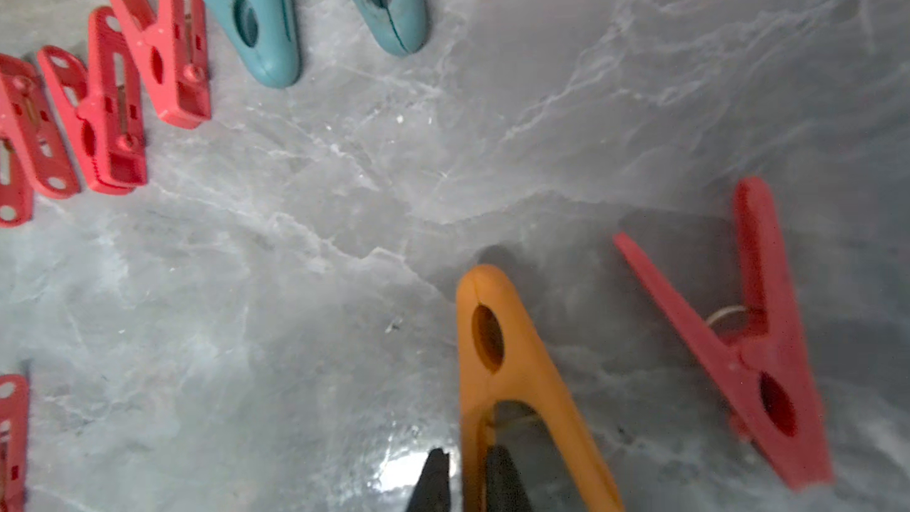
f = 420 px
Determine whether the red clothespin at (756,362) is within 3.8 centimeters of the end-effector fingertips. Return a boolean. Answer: False
